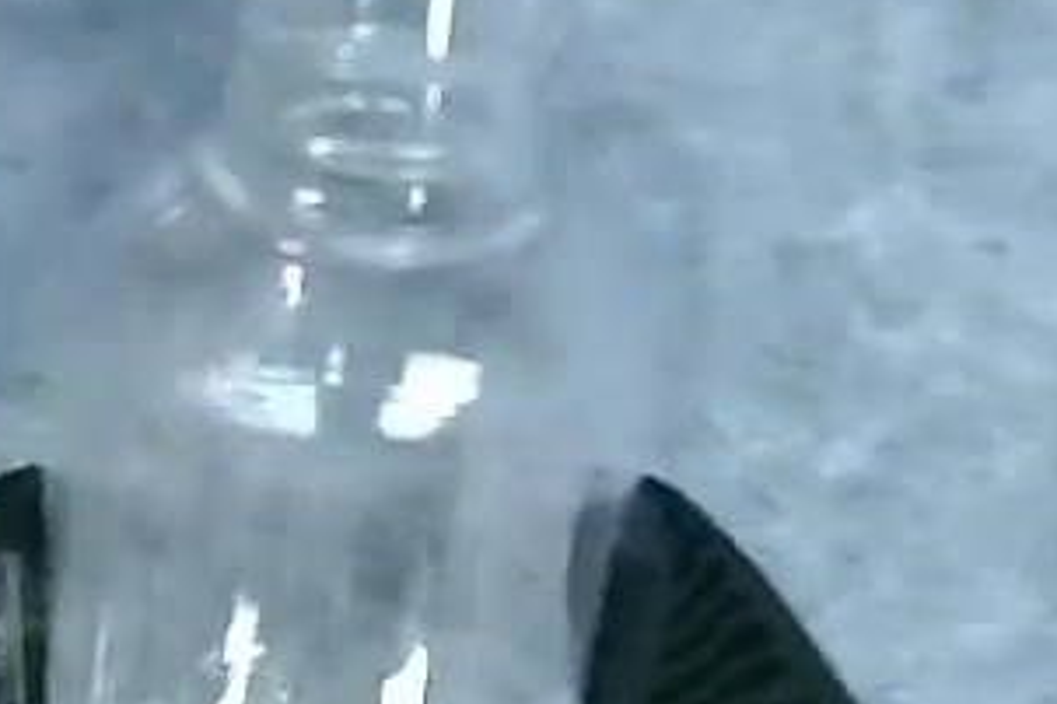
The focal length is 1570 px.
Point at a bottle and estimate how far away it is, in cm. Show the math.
Pixel: (313, 460)
Edges: (49, 468), (572, 513)
Size in pixels = √((572 - 49)² + (513 - 468)²) = 525 px
True size ≈ 4.4 cm
Distance from the camera = focal length × true size / size in pixels = 1570 × 4.4 / 525 = 13.2 cm
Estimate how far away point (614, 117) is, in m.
0.12
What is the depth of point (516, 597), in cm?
13.4
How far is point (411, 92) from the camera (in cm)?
11.2
